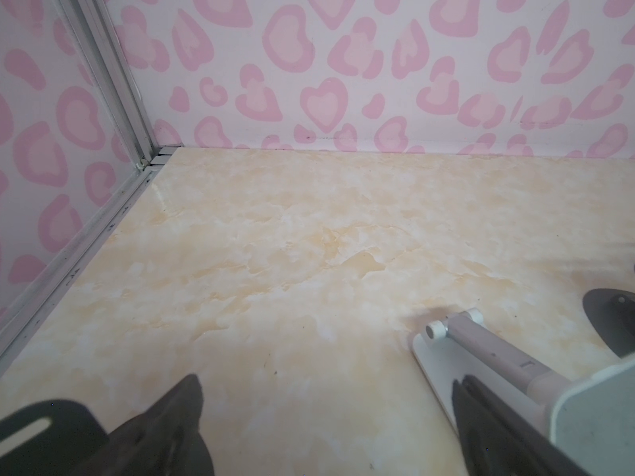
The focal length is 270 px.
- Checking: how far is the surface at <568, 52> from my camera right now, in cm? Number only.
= 36.3
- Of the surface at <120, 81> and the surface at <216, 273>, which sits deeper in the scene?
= surface at <120, 81>
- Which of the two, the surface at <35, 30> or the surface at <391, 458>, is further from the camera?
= surface at <35, 30>
